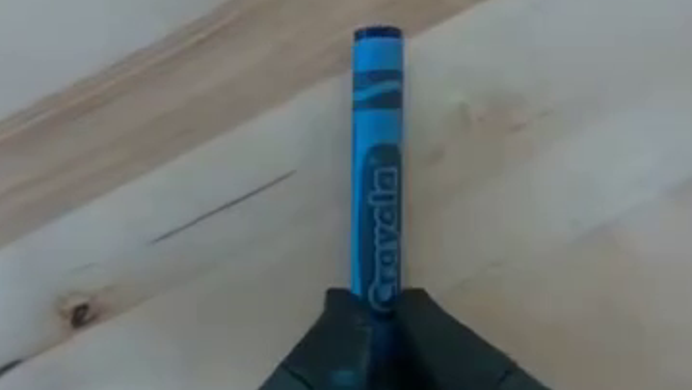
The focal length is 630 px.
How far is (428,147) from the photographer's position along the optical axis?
105mm

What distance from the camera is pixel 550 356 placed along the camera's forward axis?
0.350 feet

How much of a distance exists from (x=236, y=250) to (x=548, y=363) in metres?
0.057

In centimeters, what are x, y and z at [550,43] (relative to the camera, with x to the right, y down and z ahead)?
(3.4, -2.5, 10.5)

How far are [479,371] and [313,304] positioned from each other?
39 mm

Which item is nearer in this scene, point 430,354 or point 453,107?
point 430,354

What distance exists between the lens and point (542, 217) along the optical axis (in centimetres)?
10.6

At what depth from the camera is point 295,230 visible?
0.106 meters

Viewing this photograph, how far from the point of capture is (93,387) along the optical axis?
10.6 cm

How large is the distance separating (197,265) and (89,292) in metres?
0.019

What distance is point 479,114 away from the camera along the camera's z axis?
10.5cm

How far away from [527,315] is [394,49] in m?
0.050

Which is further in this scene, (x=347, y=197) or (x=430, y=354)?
(x=347, y=197)

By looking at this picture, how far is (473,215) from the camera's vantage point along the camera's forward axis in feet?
0.347

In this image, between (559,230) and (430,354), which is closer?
(430,354)

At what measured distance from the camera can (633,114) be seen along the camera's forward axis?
106 mm

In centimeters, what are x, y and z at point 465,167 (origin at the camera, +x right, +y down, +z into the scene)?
(2.0, -0.5, 10.6)
